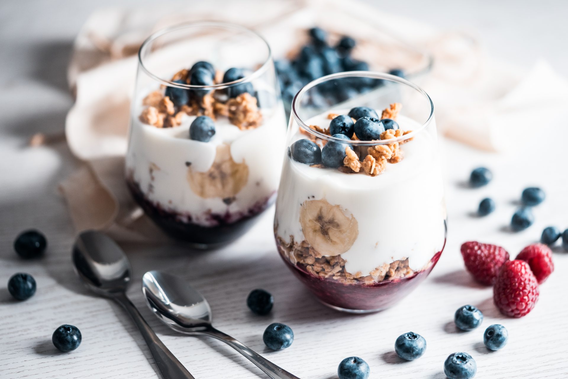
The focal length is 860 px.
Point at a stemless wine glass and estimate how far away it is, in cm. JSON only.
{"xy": [361, 190], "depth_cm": 40.6}
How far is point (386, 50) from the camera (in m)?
0.654
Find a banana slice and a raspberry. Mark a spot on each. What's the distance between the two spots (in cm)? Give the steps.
Banana slice: at (220, 176), depth: about 46.6 cm
Raspberry: at (516, 289), depth: about 45.0 cm
Gap in the image plane: about 16.7 cm
Depth gap = 46.6 - 45.0 = 1.6 cm
Total distance = sqrt(gap in the image plane^2 + depth gap^2) = sqrt(16.7^2 + 1.6^2) = 16.8 cm
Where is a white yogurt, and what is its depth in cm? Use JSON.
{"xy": [374, 203], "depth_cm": 40.9}
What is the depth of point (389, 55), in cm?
65.2
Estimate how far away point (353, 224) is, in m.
0.415
